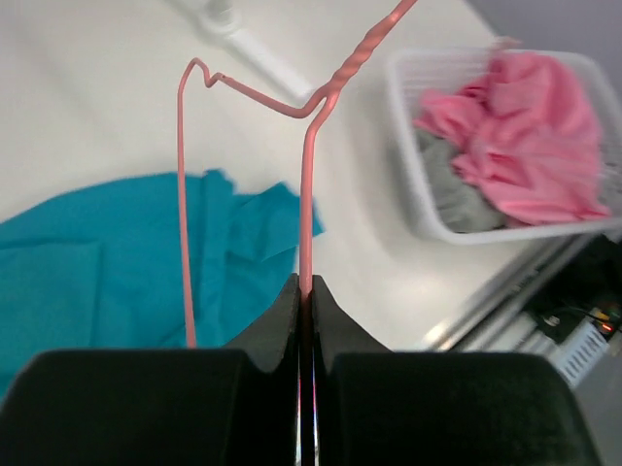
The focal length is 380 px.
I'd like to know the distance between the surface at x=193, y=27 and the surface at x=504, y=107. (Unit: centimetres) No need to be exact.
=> 44 centimeters.
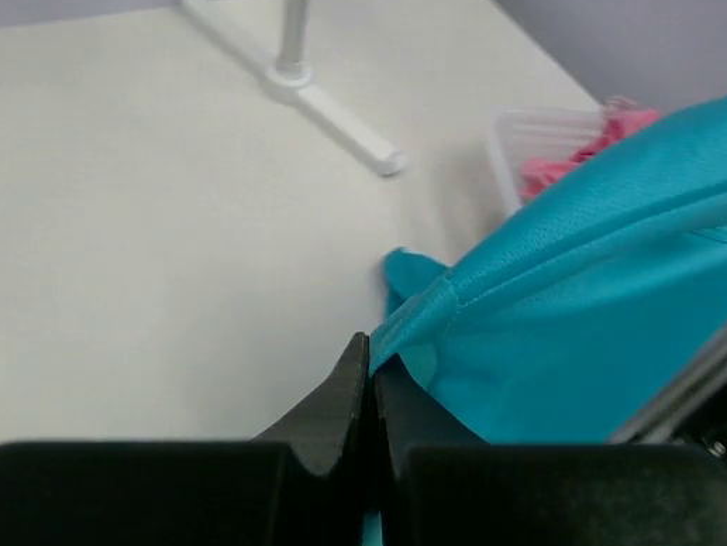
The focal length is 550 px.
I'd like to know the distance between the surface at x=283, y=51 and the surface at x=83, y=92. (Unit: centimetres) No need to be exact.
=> 22 centimeters.
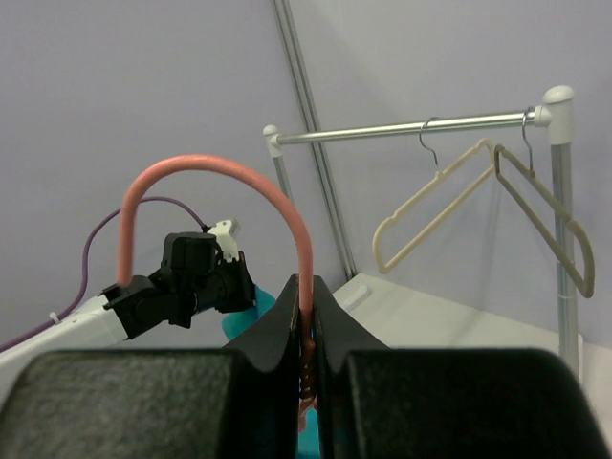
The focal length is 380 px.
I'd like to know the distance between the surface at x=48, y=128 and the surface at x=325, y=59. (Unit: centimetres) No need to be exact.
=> 61 centimeters.
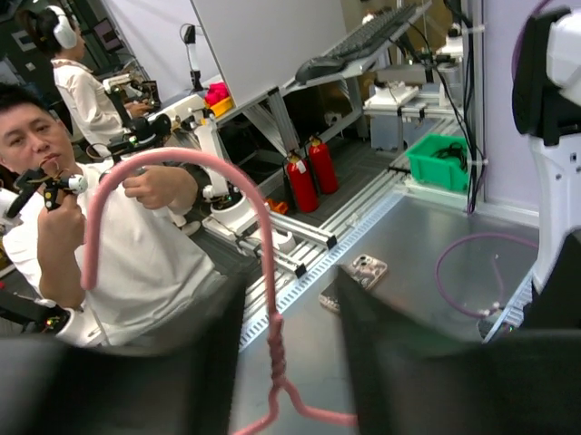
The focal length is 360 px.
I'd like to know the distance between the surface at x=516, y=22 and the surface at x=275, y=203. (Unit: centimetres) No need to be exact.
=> 211 centimeters.
